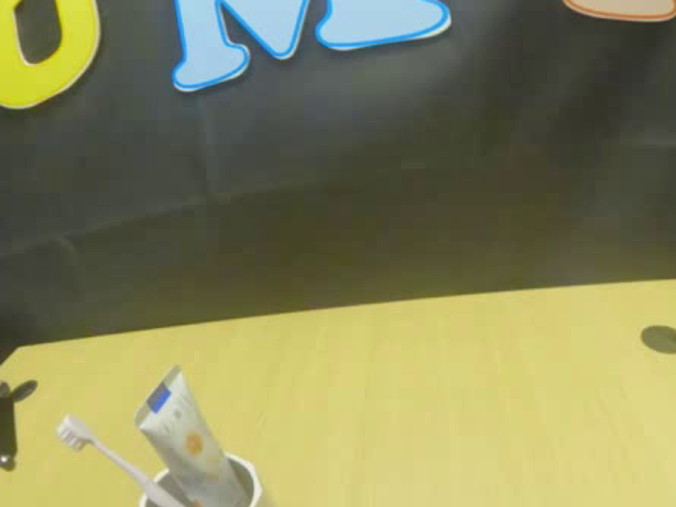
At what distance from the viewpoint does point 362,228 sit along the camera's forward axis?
63.4 cm

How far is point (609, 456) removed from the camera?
1.042 feet

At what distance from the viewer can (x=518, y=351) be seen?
0.49 metres

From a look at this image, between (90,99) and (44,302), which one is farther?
(44,302)

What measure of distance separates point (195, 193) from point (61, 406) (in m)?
0.38

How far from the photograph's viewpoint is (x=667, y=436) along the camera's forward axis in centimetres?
32.0

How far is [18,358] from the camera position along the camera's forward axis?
747 millimetres

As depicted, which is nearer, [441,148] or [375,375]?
[375,375]

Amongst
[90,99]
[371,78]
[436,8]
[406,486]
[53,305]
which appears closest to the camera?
[406,486]

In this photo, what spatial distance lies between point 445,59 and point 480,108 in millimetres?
77

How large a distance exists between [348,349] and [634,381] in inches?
12.64

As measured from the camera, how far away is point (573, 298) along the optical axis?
0.58 meters

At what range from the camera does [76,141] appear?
0.69 metres

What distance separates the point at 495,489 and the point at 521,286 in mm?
363

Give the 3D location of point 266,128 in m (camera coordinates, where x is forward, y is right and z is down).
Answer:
(0.613, -0.092, -0.187)

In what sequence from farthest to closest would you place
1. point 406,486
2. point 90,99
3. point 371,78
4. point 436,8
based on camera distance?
point 90,99 > point 371,78 > point 436,8 > point 406,486

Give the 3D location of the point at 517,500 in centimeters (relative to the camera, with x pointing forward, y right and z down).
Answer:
(29.9, 13.3, 20.1)

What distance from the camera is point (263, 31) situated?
1.838 feet

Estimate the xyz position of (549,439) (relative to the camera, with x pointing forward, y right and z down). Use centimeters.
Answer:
(35.4, 17.8, 17.1)

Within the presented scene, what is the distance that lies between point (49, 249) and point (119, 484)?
1.770ft

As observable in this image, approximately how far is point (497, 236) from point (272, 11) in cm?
43.4

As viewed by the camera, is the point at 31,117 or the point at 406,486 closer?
the point at 406,486

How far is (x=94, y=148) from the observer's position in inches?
26.97
